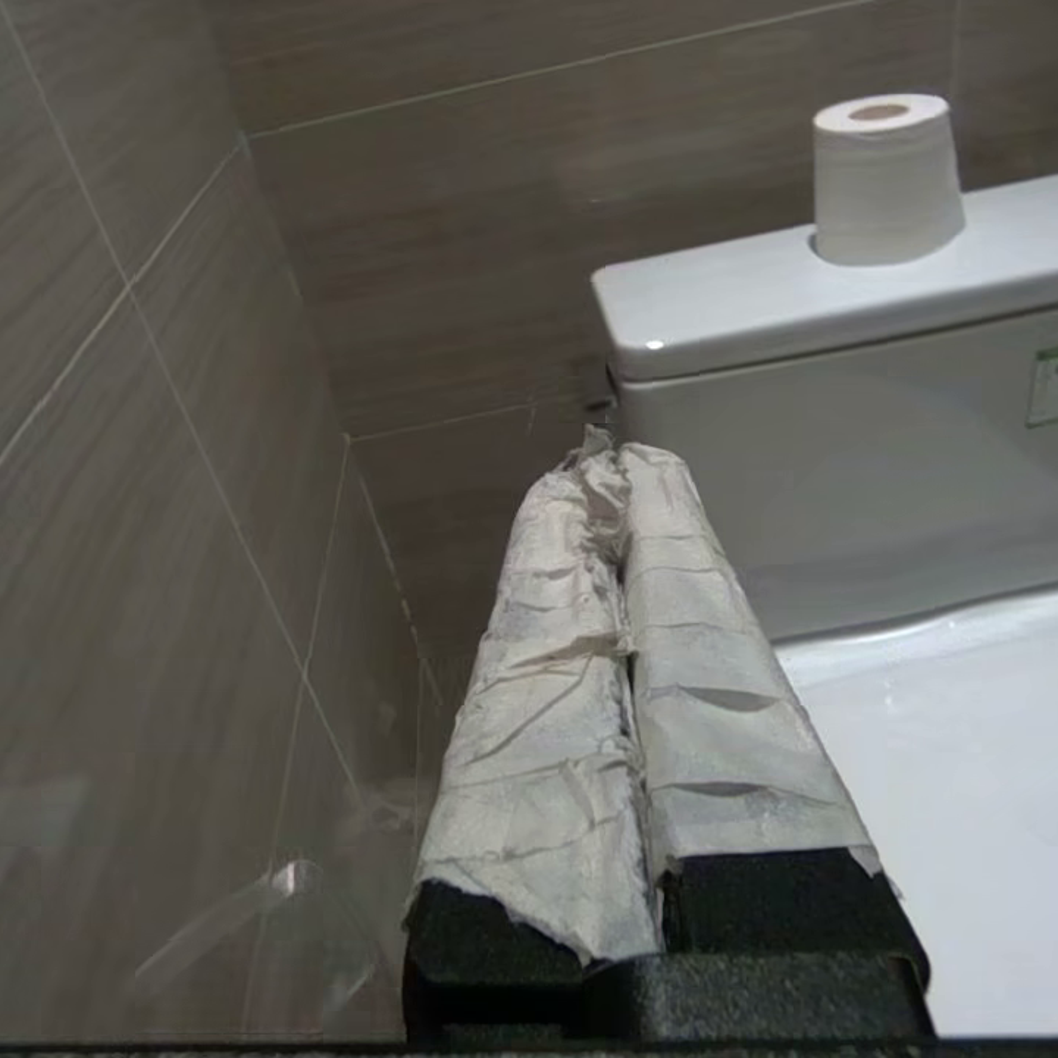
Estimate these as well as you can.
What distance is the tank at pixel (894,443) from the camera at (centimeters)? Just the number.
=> 71.6
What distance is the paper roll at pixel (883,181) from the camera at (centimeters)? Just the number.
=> 68.3
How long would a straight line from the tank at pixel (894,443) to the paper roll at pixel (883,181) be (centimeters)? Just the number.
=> 18.9
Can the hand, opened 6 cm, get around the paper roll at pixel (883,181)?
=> no
